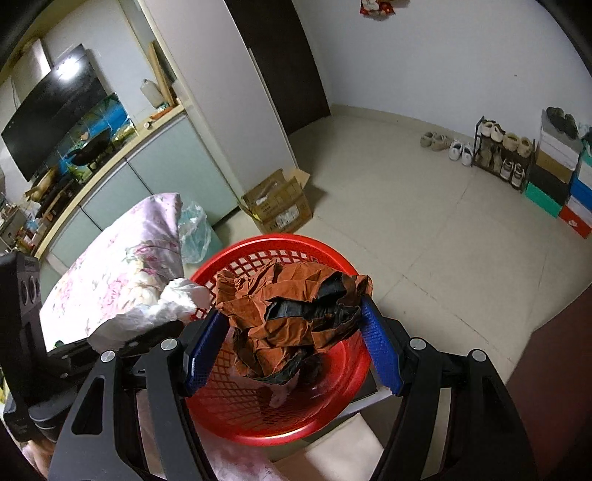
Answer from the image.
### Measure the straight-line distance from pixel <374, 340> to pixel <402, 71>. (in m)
1.837 m

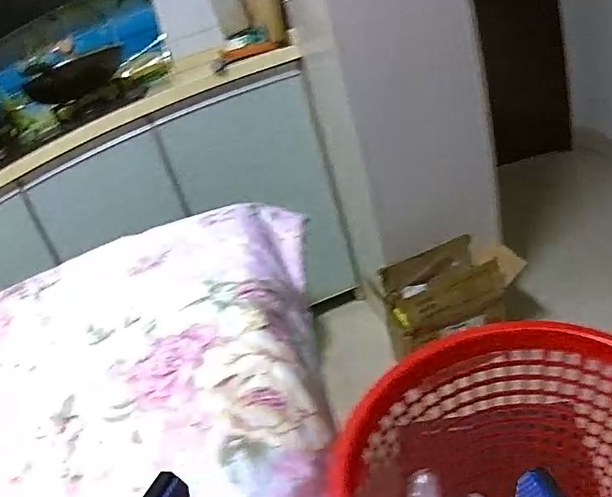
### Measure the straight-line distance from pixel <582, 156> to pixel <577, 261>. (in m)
0.929 m

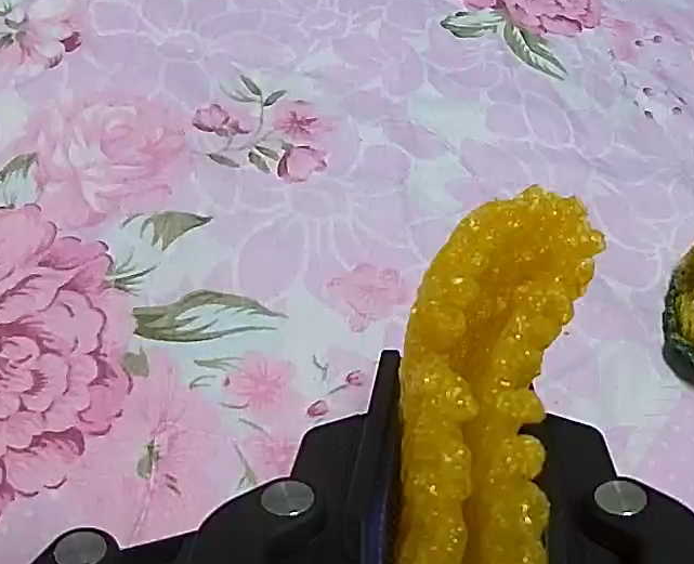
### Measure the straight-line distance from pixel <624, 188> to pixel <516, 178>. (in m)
0.041 m

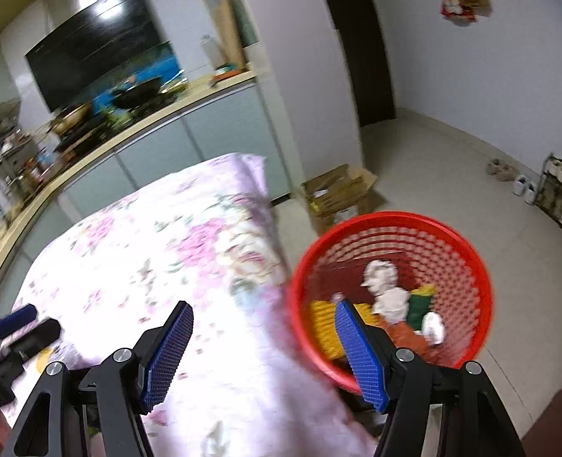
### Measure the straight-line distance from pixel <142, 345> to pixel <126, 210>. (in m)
0.475 m

